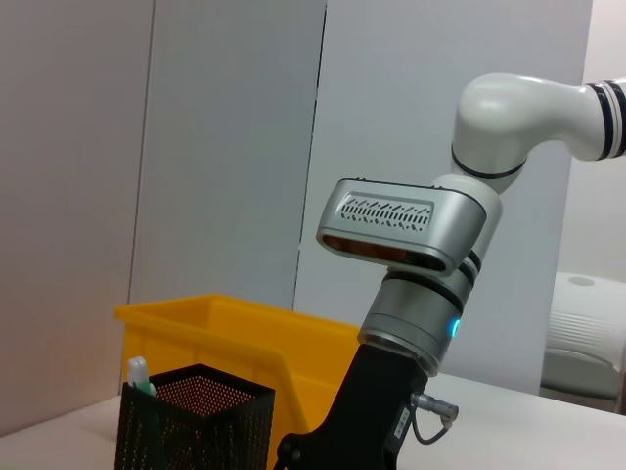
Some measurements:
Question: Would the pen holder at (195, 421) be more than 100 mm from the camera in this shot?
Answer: yes

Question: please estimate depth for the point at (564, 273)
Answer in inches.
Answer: The point at (564, 273) sits about 107.4 in away.

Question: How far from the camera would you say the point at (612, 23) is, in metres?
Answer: The point at (612, 23) sits about 2.536 m away.

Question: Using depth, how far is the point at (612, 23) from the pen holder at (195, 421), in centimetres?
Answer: I get 276.8 cm.

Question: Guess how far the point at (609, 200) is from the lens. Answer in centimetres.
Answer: The depth is 265.8 cm.

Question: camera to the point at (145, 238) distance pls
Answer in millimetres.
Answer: 663 mm.

